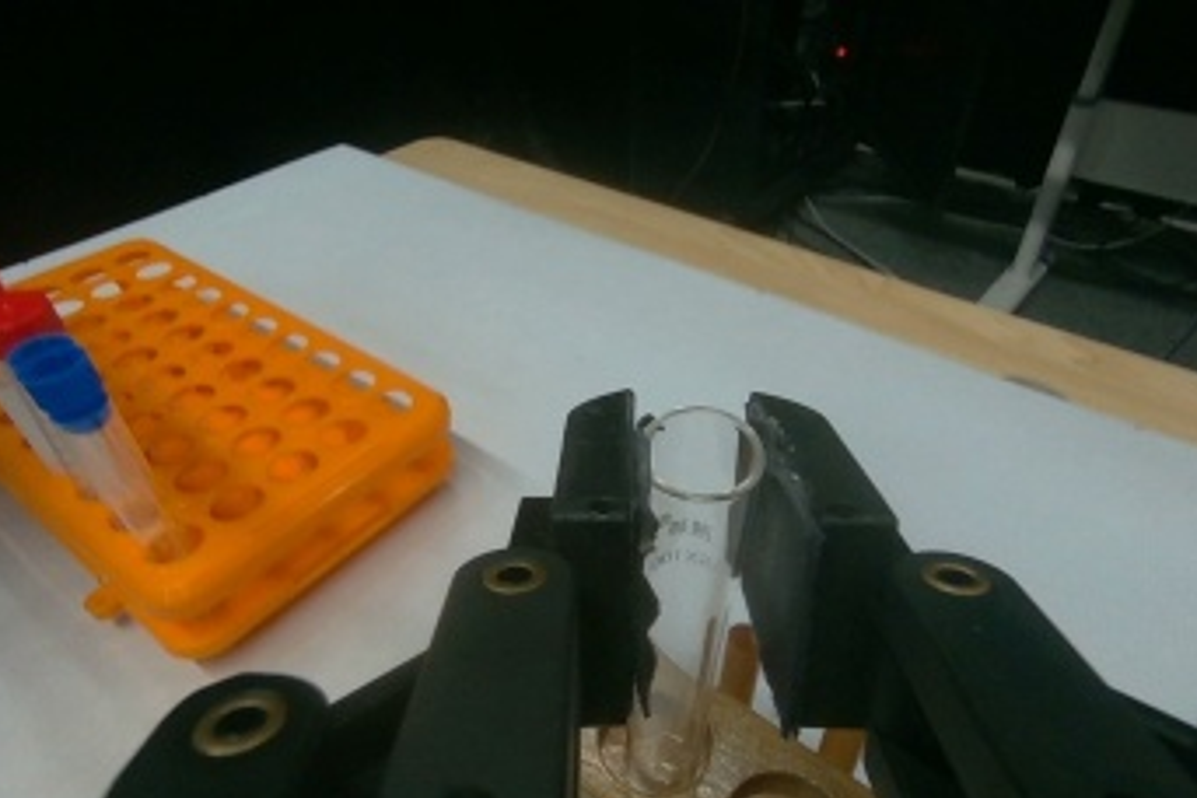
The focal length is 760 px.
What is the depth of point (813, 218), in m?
1.871
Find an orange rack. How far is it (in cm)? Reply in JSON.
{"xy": [292, 435], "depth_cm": 28.1}
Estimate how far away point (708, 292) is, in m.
0.445
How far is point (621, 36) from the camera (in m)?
1.468
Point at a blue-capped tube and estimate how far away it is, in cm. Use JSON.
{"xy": [57, 376], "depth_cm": 19.0}
